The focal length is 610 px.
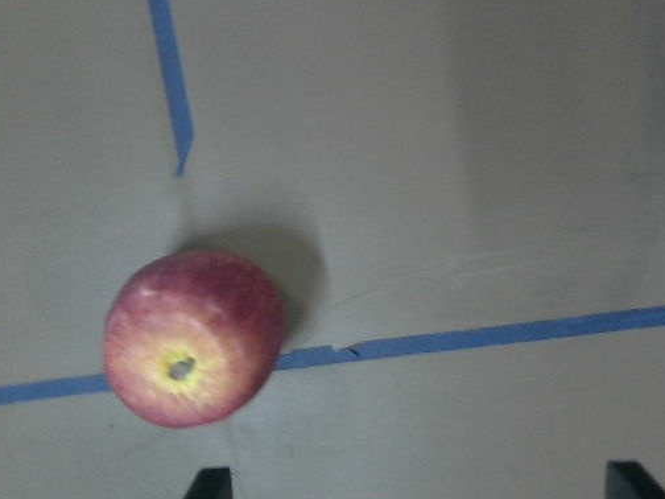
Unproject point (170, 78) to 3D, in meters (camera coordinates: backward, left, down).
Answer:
(-0.295, 0.076, -0.080)

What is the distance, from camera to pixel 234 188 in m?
0.30

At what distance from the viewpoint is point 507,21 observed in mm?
271

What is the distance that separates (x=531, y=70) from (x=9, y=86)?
0.810 ft

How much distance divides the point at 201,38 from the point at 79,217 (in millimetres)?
107

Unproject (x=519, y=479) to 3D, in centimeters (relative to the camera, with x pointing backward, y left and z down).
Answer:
(-30.9, -9.6, 11.9)

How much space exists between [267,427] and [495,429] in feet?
0.39

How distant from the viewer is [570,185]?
0.28 m

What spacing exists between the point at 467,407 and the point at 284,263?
0.12 m

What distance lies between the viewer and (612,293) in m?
0.29

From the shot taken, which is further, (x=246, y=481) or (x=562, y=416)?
(x=246, y=481)

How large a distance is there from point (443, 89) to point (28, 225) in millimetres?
215

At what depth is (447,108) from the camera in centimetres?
28.1

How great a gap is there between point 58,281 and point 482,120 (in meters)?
0.23

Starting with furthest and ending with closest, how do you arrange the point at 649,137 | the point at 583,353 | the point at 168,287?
1. the point at 583,353
2. the point at 649,137
3. the point at 168,287

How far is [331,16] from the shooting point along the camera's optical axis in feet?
0.92

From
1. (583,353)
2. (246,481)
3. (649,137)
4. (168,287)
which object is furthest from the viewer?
(246,481)

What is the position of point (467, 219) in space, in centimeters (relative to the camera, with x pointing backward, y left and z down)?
(-28.9, -6.4, -1.4)

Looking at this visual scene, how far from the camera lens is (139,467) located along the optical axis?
0.34 m

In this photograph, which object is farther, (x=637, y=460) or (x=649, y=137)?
(x=637, y=460)

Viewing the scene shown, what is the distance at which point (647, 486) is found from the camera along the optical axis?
12.5 centimetres

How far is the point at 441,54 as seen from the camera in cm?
27.7

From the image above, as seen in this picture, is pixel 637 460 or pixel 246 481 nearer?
pixel 637 460
